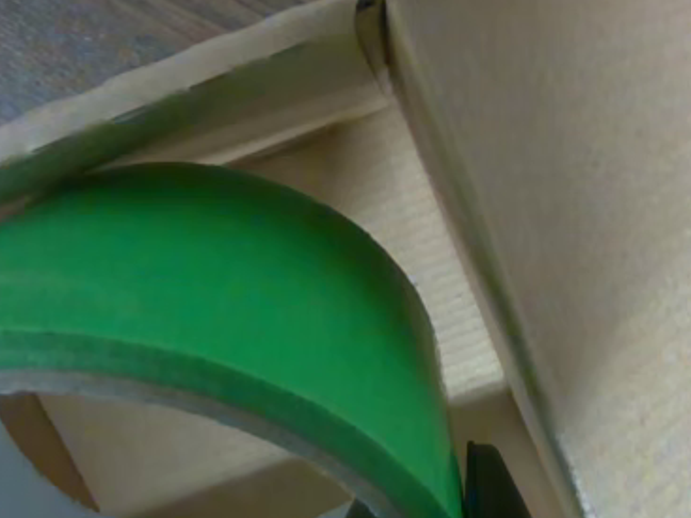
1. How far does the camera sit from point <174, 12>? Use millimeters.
173
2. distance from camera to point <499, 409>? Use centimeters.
18.1
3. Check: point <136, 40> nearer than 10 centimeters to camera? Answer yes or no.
no
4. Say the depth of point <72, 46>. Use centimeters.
17.9
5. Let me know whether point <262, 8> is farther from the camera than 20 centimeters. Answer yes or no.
no
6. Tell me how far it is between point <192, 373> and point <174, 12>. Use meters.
0.139
